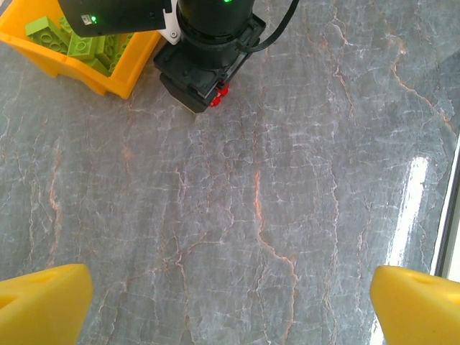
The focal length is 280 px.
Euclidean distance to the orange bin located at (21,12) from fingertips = 45 cm
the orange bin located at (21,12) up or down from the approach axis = up
